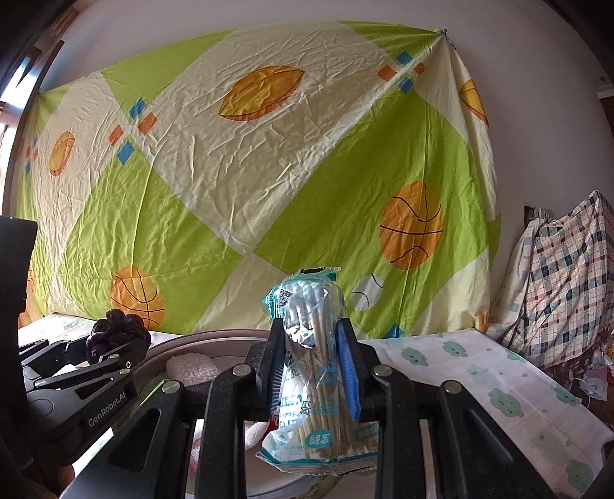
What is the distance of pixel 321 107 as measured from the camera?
1.125 feet

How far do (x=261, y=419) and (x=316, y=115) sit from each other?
0.415m

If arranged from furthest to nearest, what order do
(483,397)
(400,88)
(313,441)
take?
(400,88)
(483,397)
(313,441)

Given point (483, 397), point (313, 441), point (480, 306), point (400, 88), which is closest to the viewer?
point (313, 441)

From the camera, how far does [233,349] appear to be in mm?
333

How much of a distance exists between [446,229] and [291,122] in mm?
345

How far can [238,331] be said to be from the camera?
333mm

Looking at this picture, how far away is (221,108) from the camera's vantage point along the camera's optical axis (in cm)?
32.6

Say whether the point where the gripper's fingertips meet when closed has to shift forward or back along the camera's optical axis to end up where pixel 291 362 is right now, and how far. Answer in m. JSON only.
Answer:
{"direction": "back", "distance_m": 0.022}

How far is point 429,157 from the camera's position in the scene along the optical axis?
14.60 inches

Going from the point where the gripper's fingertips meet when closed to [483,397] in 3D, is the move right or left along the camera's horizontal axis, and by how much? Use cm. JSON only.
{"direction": "right", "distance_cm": 23.7}

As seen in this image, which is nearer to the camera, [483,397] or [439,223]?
[483,397]

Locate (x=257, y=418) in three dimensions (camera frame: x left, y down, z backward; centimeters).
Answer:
(1.8, 5.3, -6.7)

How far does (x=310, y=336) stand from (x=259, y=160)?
0.324 meters

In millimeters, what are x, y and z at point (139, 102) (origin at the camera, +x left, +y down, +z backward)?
(351, -333, -301)

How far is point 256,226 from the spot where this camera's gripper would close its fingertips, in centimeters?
27.4

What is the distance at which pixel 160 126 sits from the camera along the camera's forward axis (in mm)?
319

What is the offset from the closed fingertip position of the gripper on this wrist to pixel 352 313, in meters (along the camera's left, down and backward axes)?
(-0.078, 0.054, -0.296)

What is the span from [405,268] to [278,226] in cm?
24.0

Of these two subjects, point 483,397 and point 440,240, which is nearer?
point 483,397

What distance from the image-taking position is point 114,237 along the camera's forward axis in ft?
1.130

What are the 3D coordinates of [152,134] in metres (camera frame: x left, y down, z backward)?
(0.295, -0.244, -0.320)

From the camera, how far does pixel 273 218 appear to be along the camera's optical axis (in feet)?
1.213

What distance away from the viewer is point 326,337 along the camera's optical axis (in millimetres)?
115

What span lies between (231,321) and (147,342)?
27.3 centimetres

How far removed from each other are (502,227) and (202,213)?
0.619 metres
